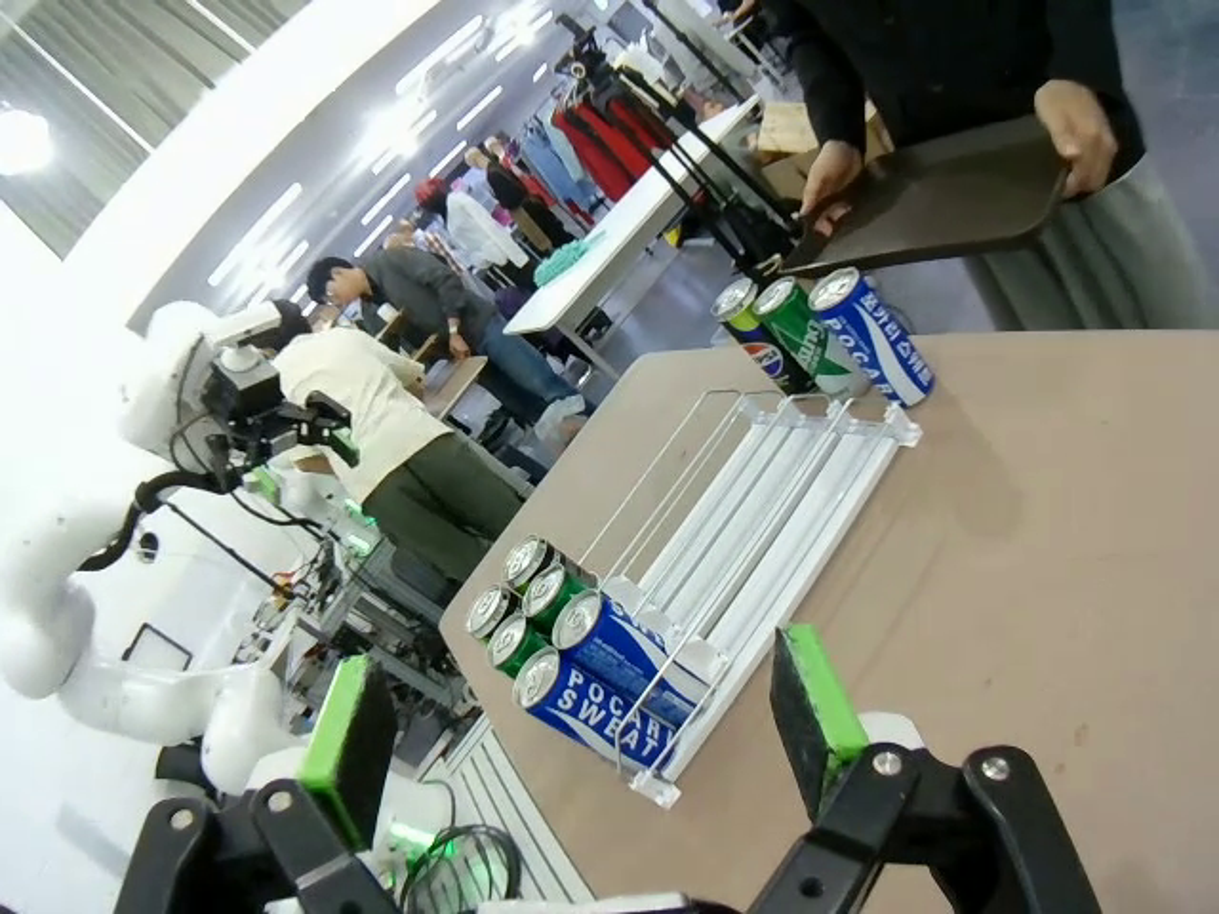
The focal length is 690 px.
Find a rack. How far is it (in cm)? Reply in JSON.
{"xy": [764, 476], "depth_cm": 67.6}
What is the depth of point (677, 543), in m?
0.722
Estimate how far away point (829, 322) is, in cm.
55.6
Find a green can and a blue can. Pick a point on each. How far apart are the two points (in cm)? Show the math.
Green can: at (515, 642), depth ≈ 54.9 cm
Blue can: at (848, 305), depth ≈ 53.5 cm
Offset across the image ≈ 38.8 cm
Depth offset = 54.9 - 53.5 = 1.4 cm
Straight-line distance = √(offset across the image² + depth offset²) = √(38.8² + 1.4²) = 38.8 cm
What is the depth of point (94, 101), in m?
3.075
